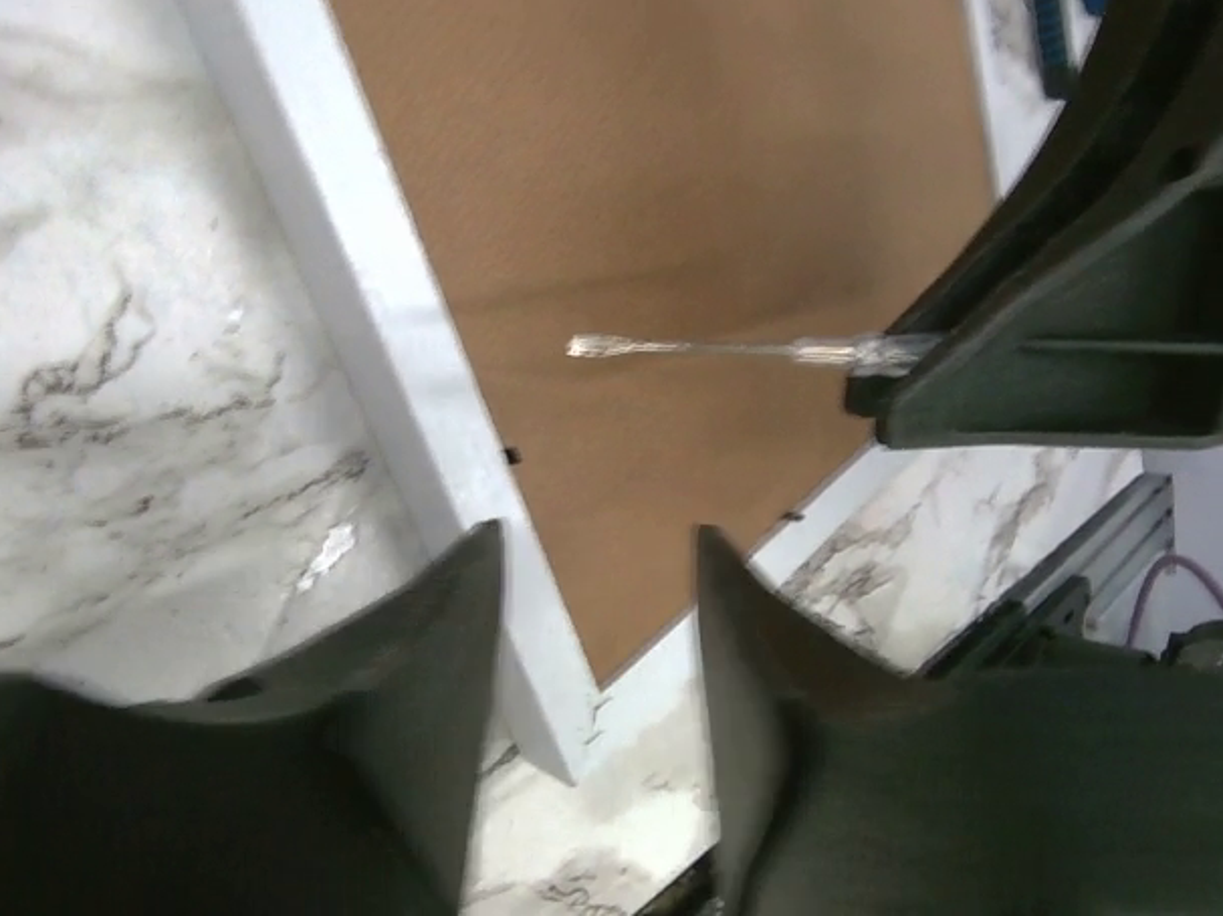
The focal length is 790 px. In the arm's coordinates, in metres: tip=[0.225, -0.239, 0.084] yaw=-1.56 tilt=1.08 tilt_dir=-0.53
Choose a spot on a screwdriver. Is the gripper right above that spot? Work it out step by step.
Screwdriver: at (891, 356)
Going straight down, the gripper lands at: (430, 516)
Error right in the picture ≈ 0.072 m
Error up in the picture ≈ 0.039 m
Picture right, in the arm's axes = (cos(yaw), sin(yaw)) = (cos(-1.56), sin(-1.56)) = (0.011, -1.000)
Picture up, in the arm's axes = (-sin(yaw), cos(yaw)) = (1.000, 0.011)
Move = error right · picture right + error up · picture up = 0.072 · (0.011, -1.000) + 0.039 · (1.000, 0.011) = (0.040, -0.072) m
Goal = tip + move = (0.225, -0.239) + (0.040, -0.072) = (0.265, -0.311) m
Distance to move = √(0.040² + (-0.072)²) = 0.082 m
Lined up (within 0.02 m)? 0.082 ≥ 0.02, so no
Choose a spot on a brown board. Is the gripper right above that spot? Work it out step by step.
Brown board: at (648, 140)
Going straight down, the gripper lands at: (430, 516)
Error right in the picture ≈ 0.064 m
Error up in the picture ≈ 0.106 m
Picture right, in the arm's axes = (cos(yaw), sin(yaw)) = (cos(-1.56), sin(-1.56)) = (0.011, -1.000)
Picture up, in the arm's axes = (-sin(yaw), cos(yaw)) = (1.000, 0.011)
Move = error right · picture right + error up · picture up = 0.064 · (0.011, -1.000) + 0.106 · (1.000, 0.011) = (0.107, -0.063) m
Goal = tip + move = (0.225, -0.239) + (0.107, -0.063) = (0.332, -0.302) m
Distance to move = √(0.107² + (-0.063)²) = 0.124 m
Lined up (within 0.02 m)? 0.124 ≥ 0.02, so no
